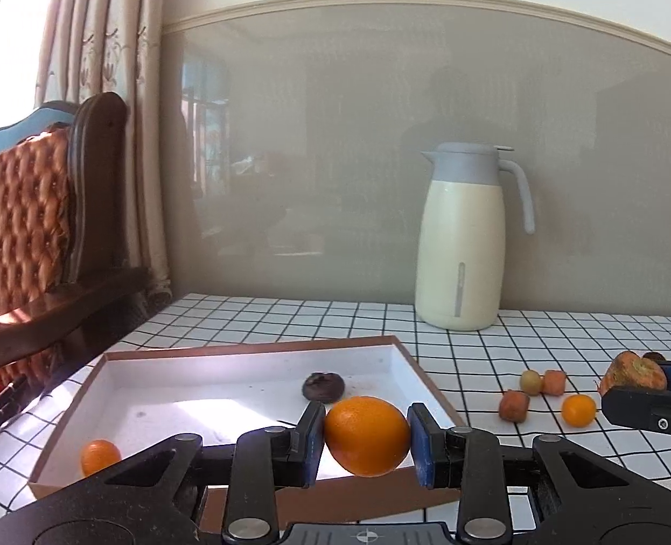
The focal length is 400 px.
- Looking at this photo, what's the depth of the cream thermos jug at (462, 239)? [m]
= 0.535
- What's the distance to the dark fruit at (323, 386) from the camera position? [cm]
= 38.0
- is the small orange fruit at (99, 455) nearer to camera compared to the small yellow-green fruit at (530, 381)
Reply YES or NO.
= YES.
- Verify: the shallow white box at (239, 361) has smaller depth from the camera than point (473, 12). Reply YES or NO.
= YES.
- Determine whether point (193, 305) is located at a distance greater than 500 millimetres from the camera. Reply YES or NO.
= YES.
